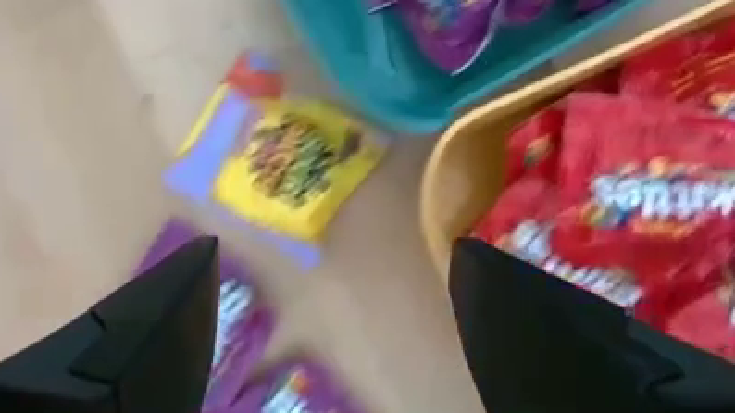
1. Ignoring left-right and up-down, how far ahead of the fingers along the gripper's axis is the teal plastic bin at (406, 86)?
approx. 18.1 cm
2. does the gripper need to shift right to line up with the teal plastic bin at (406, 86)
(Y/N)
Y
